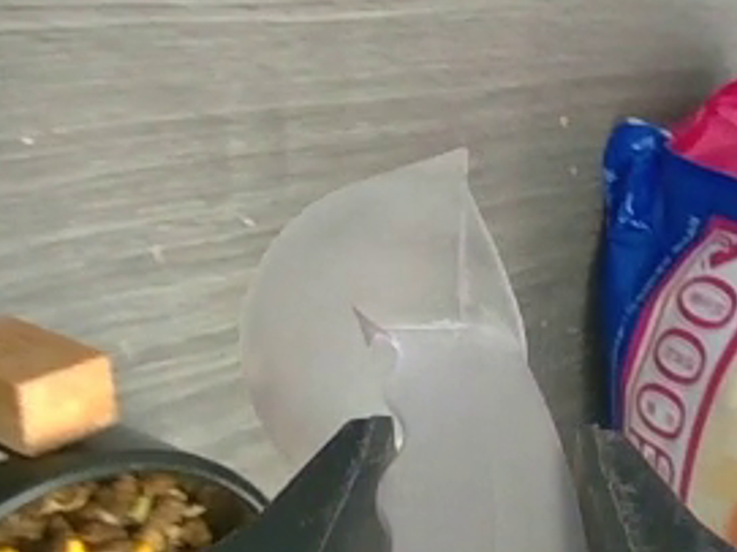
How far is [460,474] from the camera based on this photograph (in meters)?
0.14

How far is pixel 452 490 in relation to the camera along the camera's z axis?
0.13 metres

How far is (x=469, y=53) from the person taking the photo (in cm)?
37.3

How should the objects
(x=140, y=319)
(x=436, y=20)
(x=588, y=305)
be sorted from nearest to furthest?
(x=140, y=319), (x=436, y=20), (x=588, y=305)

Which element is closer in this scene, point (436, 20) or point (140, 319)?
point (140, 319)

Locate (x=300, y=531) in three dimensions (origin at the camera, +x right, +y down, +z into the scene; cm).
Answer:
(-0.5, 2.2, 10.1)

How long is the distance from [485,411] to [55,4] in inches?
6.55

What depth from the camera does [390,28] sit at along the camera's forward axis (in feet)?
1.13

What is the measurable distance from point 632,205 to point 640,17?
2.84 inches

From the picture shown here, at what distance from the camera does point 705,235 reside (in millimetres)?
419

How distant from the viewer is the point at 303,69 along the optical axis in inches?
12.75

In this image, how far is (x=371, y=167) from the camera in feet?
1.15

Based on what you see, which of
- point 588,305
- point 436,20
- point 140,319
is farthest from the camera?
point 588,305

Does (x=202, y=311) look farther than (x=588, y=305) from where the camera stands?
No

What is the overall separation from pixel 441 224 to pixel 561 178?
0.24 meters

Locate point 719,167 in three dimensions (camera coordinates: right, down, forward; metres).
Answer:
(0.130, -0.040, 0.424)

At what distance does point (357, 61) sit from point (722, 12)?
0.22m

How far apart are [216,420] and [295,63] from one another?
0.325ft

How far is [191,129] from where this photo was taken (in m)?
0.30

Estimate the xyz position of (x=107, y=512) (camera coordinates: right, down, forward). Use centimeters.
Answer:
(-5.5, 5.1, 26.0)

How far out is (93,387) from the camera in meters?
0.24

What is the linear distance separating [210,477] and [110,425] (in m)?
0.02

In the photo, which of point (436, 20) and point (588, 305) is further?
point (588, 305)
